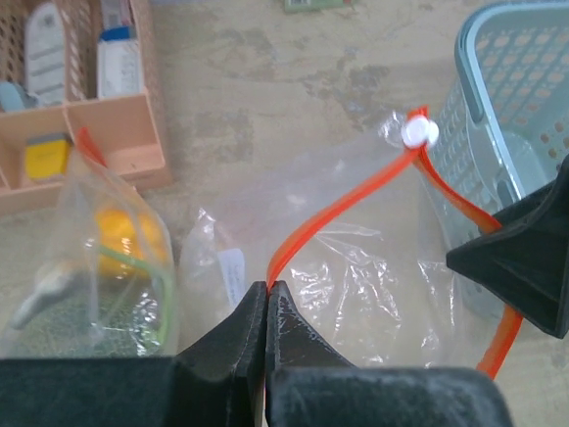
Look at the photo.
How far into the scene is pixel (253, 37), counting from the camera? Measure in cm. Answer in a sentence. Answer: Looking through the camera, pixel (253, 37) is about 55.9 cm away.
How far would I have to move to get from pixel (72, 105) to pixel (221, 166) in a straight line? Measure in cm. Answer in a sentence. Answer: As the crow flies, pixel (72, 105) to pixel (221, 166) is 16.8 cm.
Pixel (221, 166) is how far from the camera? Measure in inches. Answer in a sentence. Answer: Looking through the camera, pixel (221, 166) is about 18.5 in away.
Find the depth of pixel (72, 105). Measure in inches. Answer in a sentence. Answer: From the viewpoint of this photo, pixel (72, 105) is 15.4 in away.
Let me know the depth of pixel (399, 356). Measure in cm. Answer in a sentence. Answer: The camera sees pixel (399, 356) at a depth of 38.3 cm.
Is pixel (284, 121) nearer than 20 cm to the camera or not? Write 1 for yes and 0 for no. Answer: 0
